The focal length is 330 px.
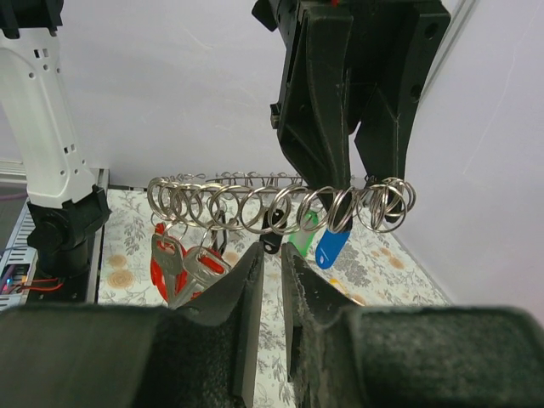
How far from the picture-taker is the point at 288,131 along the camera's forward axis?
0.223 m

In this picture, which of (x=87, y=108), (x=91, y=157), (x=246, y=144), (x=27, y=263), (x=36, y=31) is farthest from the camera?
(x=246, y=144)

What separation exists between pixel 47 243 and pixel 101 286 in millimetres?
113

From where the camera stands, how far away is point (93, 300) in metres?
0.481

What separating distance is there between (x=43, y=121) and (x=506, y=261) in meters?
0.807

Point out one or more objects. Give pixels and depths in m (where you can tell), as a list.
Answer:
- keys (196, 268): 0.169 m
- green tag (302, 239)

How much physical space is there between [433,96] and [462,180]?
0.237 meters

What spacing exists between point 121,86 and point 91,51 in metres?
0.076

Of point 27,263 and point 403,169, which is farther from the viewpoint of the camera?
point 27,263

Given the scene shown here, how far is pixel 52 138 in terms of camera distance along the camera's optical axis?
36.8 centimetres

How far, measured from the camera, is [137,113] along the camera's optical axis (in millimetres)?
698

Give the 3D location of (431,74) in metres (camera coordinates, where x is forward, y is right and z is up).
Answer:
(0.835, 0.396, 0.338)

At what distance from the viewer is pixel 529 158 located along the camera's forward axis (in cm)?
63.6

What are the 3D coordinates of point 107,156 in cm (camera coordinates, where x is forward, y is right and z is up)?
(73.4, -37.2, 11.3)

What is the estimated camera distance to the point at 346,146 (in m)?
0.189

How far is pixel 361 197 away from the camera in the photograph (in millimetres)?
150

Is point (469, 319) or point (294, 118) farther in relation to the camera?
point (294, 118)

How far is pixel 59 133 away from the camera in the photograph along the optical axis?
37.3 centimetres
